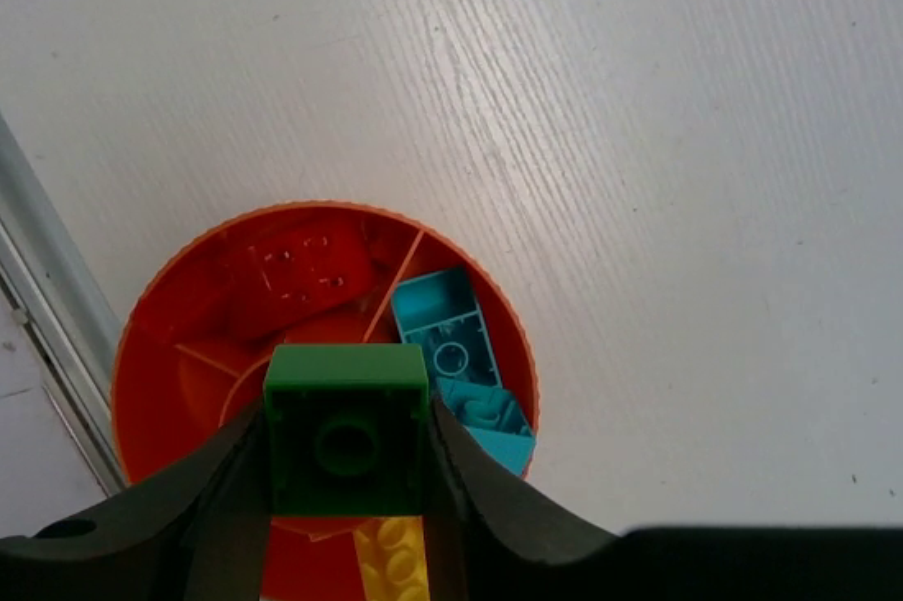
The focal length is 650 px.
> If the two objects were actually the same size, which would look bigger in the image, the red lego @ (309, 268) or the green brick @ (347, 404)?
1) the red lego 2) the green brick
2)
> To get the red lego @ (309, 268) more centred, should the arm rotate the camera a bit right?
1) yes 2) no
2)
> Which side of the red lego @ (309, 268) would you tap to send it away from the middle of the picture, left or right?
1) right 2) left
1)
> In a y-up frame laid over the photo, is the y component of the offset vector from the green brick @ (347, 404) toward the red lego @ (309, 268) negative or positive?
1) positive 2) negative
1)
